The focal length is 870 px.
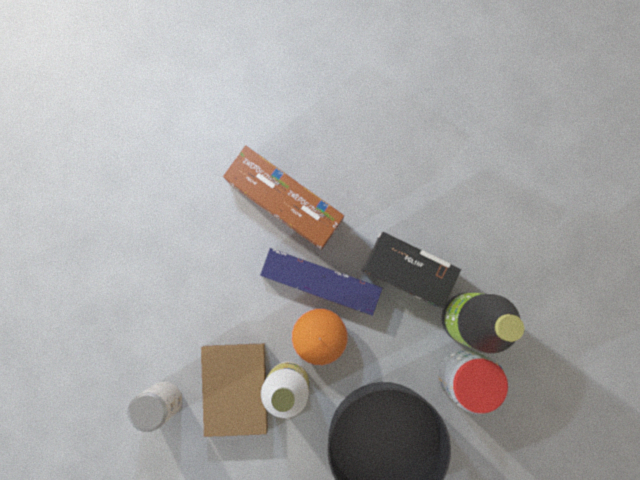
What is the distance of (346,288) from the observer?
1.261 m

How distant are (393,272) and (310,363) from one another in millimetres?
178

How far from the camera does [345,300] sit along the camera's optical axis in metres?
1.260

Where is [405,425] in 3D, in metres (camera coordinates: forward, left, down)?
(1.283, -0.126, 0.274)

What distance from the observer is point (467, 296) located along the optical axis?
1188mm

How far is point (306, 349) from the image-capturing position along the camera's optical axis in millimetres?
1225

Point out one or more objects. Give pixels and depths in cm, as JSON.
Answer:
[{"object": "can", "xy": [154, 406], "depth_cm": 115.6}]

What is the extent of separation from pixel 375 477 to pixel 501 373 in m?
0.269

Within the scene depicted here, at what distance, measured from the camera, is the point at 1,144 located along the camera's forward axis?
4.294 ft

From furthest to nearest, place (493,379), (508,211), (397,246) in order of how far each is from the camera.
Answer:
(508,211)
(397,246)
(493,379)

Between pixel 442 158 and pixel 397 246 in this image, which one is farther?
pixel 442 158

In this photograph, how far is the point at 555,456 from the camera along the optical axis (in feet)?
4.215

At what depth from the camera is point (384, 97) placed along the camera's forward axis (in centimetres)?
131.2

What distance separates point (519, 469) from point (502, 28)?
0.661 meters

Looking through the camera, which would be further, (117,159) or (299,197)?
(117,159)

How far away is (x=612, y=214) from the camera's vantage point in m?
1.303

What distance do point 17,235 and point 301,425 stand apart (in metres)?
0.511

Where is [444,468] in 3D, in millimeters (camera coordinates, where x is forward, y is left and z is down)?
(1199, -172, 315)
